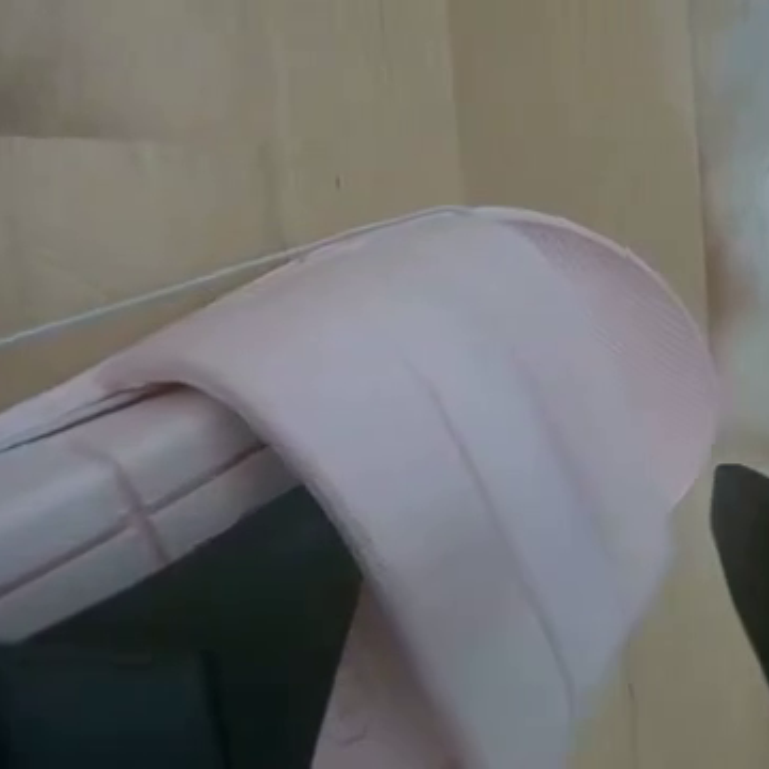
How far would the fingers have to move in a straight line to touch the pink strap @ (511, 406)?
1.6 centimetres

